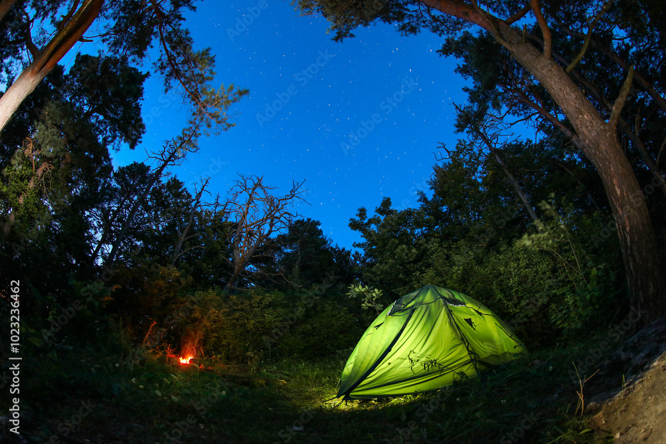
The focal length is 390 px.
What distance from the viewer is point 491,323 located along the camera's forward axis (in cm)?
648

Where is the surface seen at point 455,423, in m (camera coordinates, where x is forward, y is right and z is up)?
(3.71, 1.16, -1.90)

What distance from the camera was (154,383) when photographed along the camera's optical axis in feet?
18.0

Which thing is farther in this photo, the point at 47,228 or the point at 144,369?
the point at 47,228

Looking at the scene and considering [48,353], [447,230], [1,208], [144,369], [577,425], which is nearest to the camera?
[577,425]

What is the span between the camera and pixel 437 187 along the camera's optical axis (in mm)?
17406

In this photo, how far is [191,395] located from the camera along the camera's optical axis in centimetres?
527

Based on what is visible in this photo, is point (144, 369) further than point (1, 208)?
No

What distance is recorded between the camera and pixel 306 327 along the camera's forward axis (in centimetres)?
1107

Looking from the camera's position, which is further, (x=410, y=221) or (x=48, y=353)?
(x=410, y=221)

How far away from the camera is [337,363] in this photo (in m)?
9.00

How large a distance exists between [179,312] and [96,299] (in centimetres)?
235

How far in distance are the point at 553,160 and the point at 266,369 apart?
11.0m

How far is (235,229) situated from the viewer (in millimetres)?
11930

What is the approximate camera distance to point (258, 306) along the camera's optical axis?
1119 centimetres

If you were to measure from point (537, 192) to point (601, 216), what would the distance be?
4.79m

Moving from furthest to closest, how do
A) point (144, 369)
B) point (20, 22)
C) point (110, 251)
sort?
point (110, 251), point (20, 22), point (144, 369)

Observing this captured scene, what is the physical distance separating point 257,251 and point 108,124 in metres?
8.99

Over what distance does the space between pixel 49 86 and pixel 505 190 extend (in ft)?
54.9

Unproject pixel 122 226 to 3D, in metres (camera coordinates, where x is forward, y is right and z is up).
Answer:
(17.30, -9.25, -0.21)

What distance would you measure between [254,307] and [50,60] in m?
7.25

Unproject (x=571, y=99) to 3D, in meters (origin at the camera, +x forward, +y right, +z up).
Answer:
(5.92, 3.59, 1.85)

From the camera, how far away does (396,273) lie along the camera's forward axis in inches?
535
